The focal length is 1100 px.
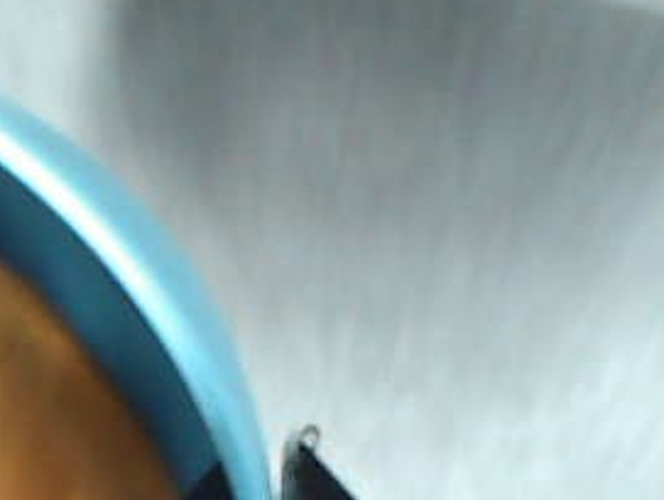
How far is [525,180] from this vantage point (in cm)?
21.0

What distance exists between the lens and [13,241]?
0.142m

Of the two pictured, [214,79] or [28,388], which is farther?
[214,79]

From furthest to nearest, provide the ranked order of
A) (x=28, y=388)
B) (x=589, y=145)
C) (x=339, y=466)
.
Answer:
(x=339, y=466) > (x=589, y=145) > (x=28, y=388)

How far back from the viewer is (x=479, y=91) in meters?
0.210

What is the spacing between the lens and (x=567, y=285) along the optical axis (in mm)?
210

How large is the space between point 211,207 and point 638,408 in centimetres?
9.2

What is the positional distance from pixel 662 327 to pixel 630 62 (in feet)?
0.160

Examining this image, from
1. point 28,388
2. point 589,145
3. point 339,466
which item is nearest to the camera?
point 28,388

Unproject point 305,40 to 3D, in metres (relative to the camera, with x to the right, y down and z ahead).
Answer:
(-0.005, -0.041, 0.217)

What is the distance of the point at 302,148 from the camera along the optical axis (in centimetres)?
22.0

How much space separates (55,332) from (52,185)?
0.119 feet

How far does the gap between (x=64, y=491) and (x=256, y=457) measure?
1.04 inches

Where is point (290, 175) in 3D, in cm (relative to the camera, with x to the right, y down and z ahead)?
(-0.8, -1.5, 22.1)

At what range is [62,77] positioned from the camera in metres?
0.232

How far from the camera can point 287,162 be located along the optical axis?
221 millimetres

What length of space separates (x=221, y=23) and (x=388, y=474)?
0.097 m

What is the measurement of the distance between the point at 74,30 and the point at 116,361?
11.0 centimetres

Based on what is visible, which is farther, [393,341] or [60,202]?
[393,341]

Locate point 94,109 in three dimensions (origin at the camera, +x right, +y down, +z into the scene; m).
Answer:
(-0.050, -0.030, 0.231)

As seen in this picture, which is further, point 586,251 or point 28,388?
point 586,251

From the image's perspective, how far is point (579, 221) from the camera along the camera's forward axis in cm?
20.8

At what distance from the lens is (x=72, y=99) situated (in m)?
0.232
